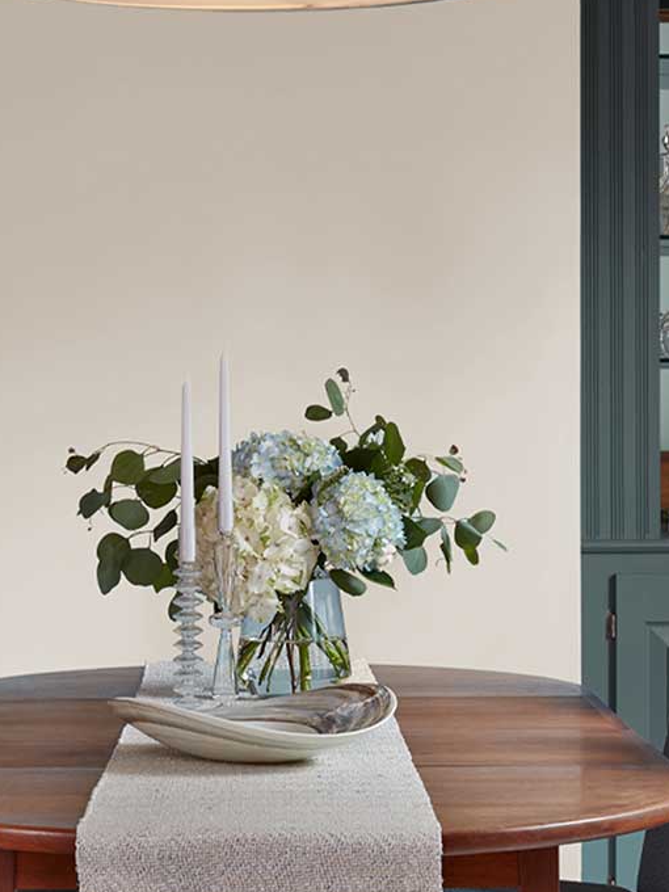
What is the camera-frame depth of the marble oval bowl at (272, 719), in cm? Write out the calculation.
Edges: (118, 716), (398, 700)
Real span across the view ≈ 33.1 cm
Span in pixels = √((398 - 118)² + (716 - 700)²) = 280 px
Focal length ≈ 1780 px
Distance from the camera = focal length × real span / span in pixels = 1780 × 33.1 / 280 = 210.4 cm
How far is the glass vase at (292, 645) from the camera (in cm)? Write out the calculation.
Edges: (314, 579), (313, 687)
Real span across the view ≈ 14.4 cm
Span in pixels = √((314 - 313)² + (687 - 579)²) = 108 px
Distance from the camera = focal length × real span / span in pixels = 1780 × 14.4 / 108 = 237.3 cm
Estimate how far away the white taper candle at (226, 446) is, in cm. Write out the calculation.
Edges: (227, 360), (226, 534)
Real span across the view ≈ 21.9 cm
Span in pixels = √((227 - 226)² + (534 - 360)²) = 174 px
Distance from the camera = focal length × real span / span in pixels = 1780 × 21.9 / 174 = 224.0 cm
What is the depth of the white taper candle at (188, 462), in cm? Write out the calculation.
Edges: (186, 382), (186, 565)
Real span across the view ≈ 22.6 cm
Span in pixels = 565 - 382 = 183 px
Distance from the camera = focal length × real span / span in pixels = 1780 × 22.6 / 183 = 219.8 cm
